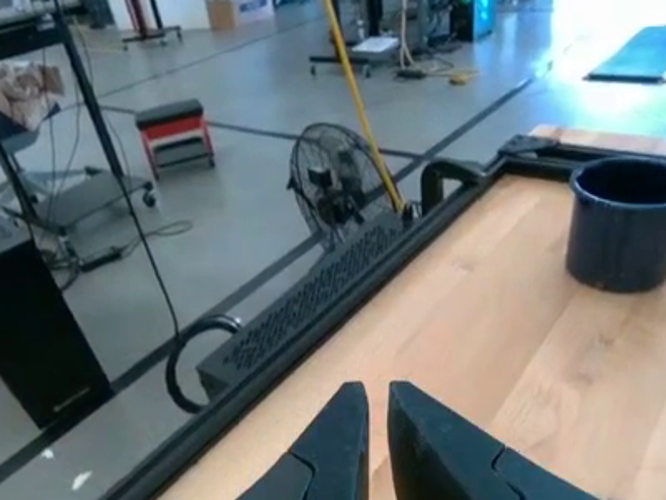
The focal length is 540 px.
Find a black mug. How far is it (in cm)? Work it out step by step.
Pixel: (608, 235)
Edge pixels: (640, 291), (646, 158)
Apparent size = √((646 - 640)² + (291 - 158)²) = 133 px
True size ≈ 12.2 cm
Depth = focal length × true size / apparent size = 540 × 12.2 / 133 = 49.5 cm
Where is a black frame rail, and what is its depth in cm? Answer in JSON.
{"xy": [530, 156], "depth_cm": 68.7}
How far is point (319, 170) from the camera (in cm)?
182.3
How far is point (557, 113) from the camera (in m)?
3.208
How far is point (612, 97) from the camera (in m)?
3.296
